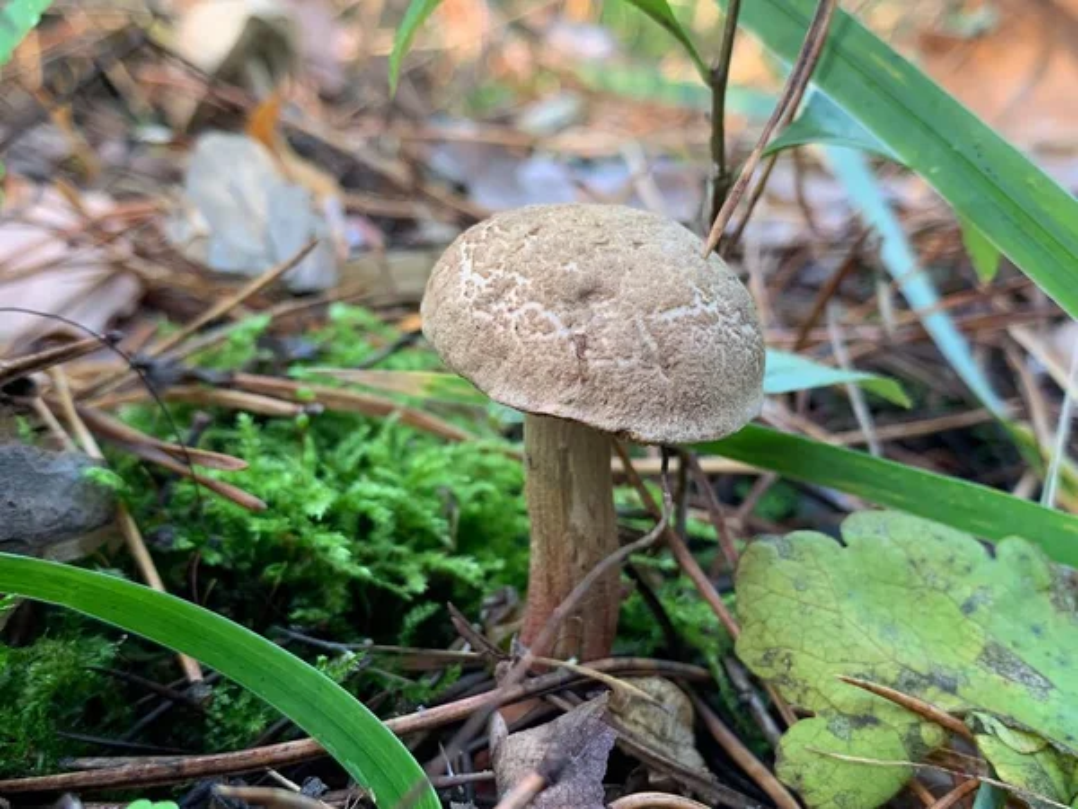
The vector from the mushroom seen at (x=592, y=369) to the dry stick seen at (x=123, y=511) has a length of three inches.
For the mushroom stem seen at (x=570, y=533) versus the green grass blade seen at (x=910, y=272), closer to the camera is the mushroom stem.
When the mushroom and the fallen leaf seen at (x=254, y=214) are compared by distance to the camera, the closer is the mushroom.
